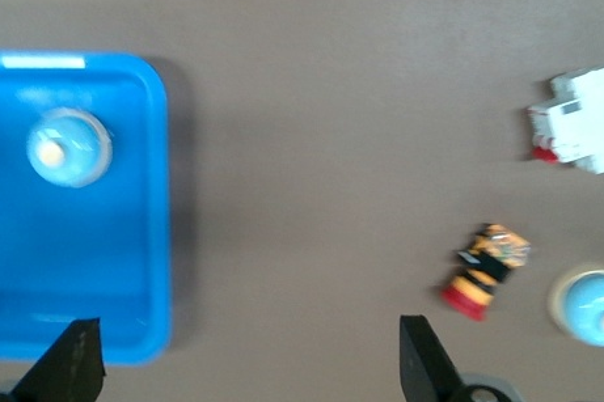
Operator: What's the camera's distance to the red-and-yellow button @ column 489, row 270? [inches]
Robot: I'd estimate 16.0 inches.
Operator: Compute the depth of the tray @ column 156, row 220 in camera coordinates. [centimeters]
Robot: The tray @ column 156, row 220 sits about 41.3 centimeters away.
